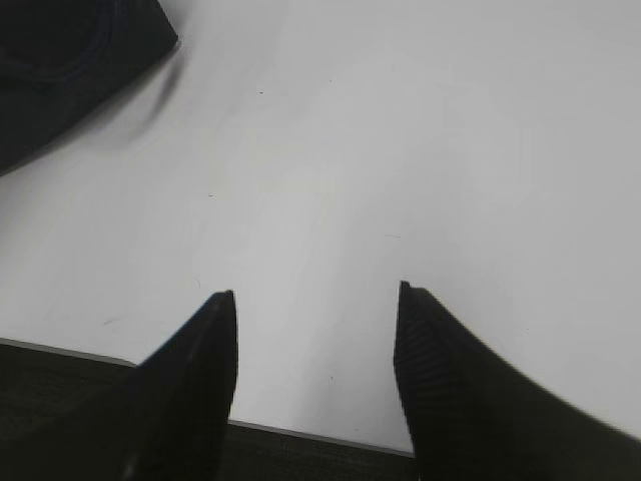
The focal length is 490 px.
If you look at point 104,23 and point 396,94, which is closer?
point 104,23

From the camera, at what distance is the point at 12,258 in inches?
14.57

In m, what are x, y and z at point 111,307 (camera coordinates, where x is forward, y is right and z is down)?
(0.350, -0.149, 0.060)

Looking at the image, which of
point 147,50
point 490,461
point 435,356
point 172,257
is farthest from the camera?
point 147,50

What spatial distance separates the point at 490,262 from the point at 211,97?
289 mm

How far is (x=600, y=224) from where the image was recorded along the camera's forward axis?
0.387 meters

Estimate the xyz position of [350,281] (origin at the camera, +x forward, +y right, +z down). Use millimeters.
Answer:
(361, 20, 43)

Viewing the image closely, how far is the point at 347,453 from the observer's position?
0.306 m

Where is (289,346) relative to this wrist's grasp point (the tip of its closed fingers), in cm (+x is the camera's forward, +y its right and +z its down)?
(21.3, -2.1, 5.9)

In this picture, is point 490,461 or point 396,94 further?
point 396,94

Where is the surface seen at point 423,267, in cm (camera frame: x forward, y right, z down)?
(36.7, 7.5, 3.3)

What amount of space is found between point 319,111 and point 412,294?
0.361 meters

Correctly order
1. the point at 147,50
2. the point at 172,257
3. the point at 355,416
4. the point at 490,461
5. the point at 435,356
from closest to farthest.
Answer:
1. the point at 490,461
2. the point at 435,356
3. the point at 355,416
4. the point at 172,257
5. the point at 147,50

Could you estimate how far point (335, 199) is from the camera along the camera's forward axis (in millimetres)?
401

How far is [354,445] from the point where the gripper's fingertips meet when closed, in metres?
0.214

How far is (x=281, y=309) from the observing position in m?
0.349

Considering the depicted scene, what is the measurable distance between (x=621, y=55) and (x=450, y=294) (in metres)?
0.331

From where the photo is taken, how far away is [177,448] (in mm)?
73

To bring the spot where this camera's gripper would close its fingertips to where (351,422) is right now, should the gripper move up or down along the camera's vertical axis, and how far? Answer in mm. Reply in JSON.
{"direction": "down", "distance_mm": 100}

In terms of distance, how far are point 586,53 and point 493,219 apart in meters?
0.237

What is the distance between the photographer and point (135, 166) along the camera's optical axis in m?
0.418

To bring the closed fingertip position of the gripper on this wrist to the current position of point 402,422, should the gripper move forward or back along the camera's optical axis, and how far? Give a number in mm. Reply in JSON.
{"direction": "forward", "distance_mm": 187}

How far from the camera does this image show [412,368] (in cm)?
10.8

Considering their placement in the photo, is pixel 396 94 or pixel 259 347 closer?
pixel 259 347

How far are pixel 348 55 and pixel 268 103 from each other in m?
0.102

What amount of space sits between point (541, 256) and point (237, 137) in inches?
10.56

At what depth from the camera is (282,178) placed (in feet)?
1.355
